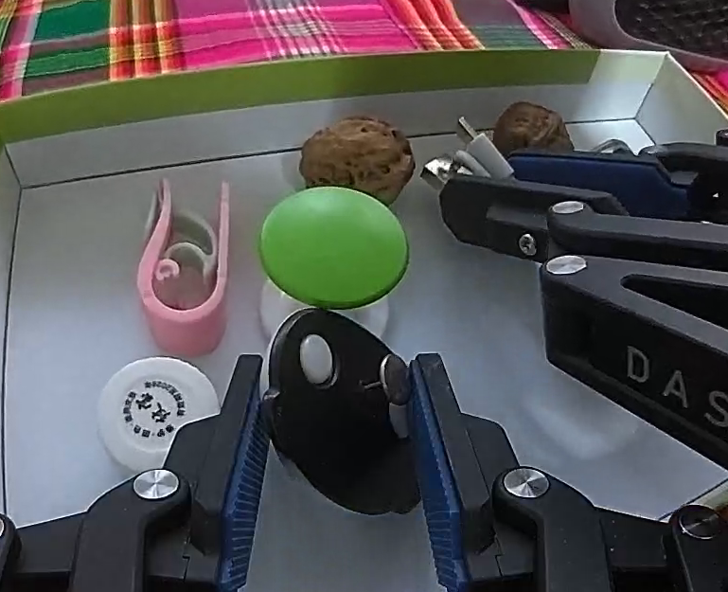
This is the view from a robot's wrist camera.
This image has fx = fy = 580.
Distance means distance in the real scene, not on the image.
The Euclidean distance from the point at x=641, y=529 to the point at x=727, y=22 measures 10.2 inches.
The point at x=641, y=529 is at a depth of 3.0 inches.
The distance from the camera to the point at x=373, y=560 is 4.7 inches.
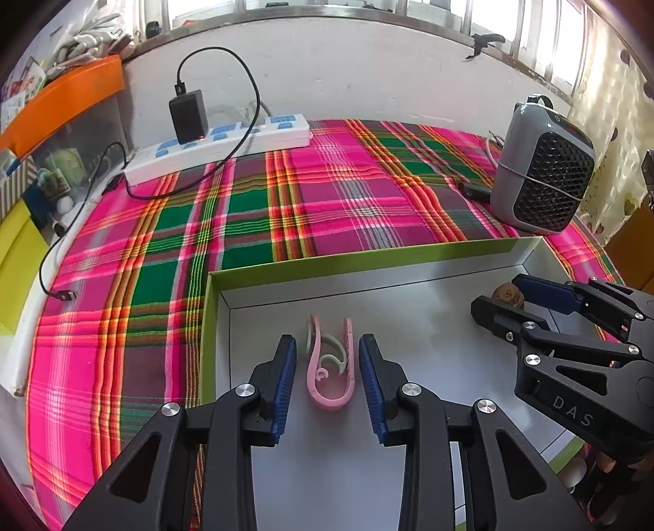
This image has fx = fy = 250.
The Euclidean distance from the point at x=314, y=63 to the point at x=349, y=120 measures 4.9 inches.
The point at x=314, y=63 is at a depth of 12.2 inches.
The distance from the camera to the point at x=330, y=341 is 4.7 inches.
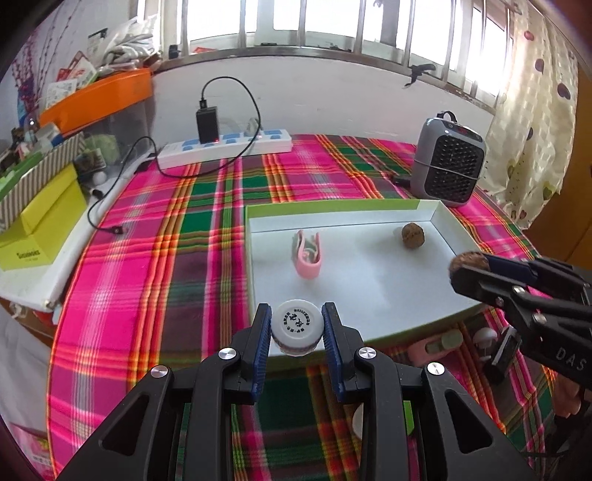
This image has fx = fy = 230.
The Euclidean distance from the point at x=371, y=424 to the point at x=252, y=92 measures 23.0 inches.
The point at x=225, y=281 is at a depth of 7.6 inches.
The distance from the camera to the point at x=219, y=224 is 9.6 inches.
